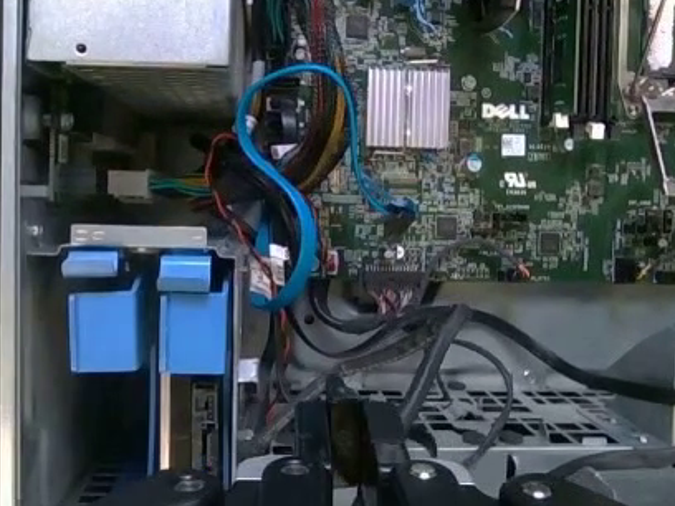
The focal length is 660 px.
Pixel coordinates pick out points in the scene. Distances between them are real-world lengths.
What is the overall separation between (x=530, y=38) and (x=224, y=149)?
0.187 m

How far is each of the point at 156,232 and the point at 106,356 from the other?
0.143 ft

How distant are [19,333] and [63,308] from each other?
0.144 feet

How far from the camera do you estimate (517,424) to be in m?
0.316

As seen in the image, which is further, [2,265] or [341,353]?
[341,353]

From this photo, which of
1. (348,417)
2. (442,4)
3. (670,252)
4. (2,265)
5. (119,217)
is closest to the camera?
(348,417)

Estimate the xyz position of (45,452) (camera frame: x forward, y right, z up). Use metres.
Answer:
(0.239, -0.109, -0.074)

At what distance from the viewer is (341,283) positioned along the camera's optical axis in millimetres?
359

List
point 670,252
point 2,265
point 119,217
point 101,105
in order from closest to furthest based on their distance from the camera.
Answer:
1. point 2,265
2. point 101,105
3. point 119,217
4. point 670,252

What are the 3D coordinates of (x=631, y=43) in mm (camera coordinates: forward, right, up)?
(357, 158, 113)

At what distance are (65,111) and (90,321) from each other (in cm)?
7.4

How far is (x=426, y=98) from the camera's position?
1.121 feet

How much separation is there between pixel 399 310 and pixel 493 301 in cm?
6.0

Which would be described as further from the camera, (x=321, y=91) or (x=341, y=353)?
(x=341, y=353)

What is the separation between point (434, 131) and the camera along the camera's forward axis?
34.4 centimetres

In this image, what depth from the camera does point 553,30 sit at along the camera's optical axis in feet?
1.130

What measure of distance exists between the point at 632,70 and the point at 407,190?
0.139 m

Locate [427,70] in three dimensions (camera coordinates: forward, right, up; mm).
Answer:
(340, 47, 95)

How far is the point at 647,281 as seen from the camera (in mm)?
371

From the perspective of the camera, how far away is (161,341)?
0.677 ft

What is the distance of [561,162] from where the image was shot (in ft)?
1.185

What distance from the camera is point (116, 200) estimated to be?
0.854 feet

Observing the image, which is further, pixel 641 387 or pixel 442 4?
pixel 442 4
